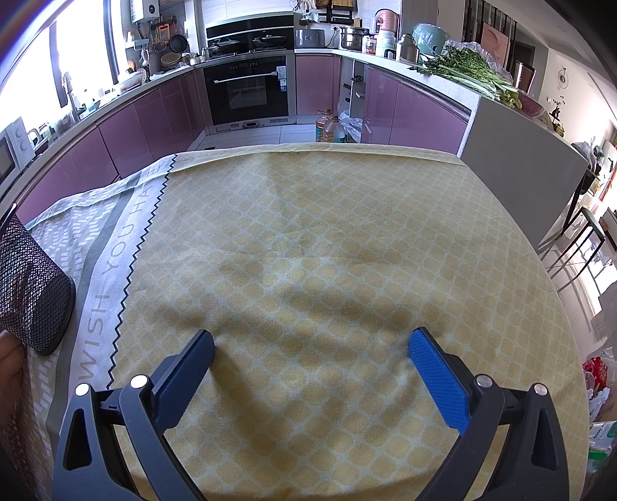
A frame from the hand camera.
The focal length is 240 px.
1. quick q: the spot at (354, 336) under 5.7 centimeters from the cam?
No
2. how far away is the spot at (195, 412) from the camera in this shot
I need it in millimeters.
It's 81 millimeters away.
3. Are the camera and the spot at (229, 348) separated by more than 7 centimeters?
Yes
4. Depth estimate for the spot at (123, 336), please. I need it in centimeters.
Depth: 10.5 centimeters.
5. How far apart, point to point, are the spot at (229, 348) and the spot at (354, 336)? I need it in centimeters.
Somewhere around 6.1 centimeters.
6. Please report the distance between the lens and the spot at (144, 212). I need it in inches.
That's 6.8 inches.
